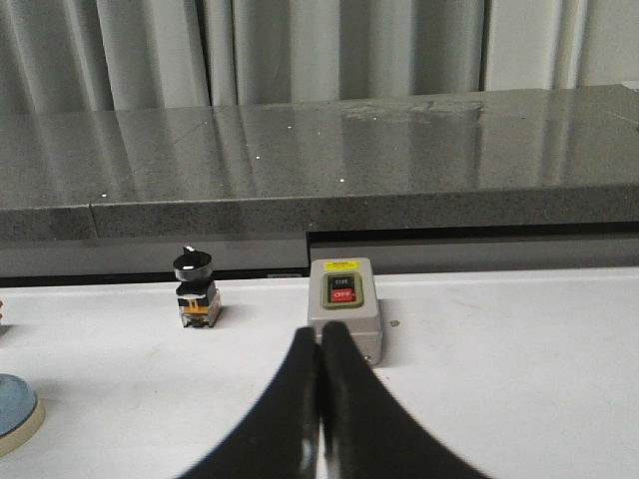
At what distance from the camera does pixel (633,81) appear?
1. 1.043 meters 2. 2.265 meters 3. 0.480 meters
1. 1.043 meters
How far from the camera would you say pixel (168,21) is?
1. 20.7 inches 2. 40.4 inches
2. 40.4 inches
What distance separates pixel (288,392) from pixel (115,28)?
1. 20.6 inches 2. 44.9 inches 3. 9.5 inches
2. 44.9 inches
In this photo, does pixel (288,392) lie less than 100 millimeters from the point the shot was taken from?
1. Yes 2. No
1. Yes
